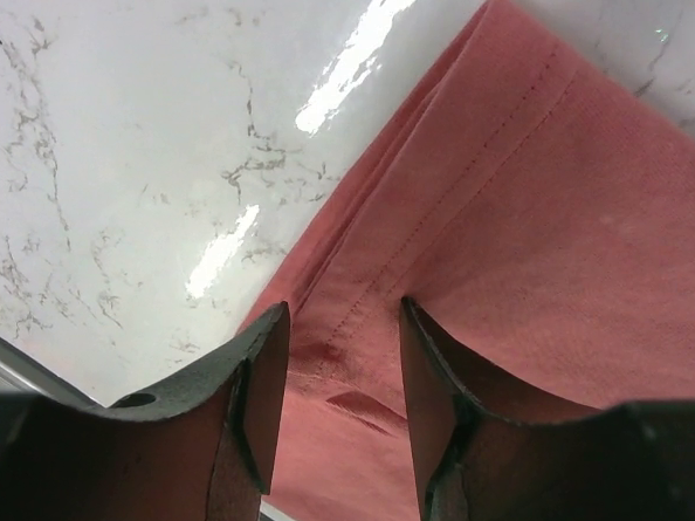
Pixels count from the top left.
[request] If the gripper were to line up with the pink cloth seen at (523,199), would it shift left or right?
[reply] right
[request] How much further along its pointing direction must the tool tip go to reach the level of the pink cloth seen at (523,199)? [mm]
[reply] about 5 mm
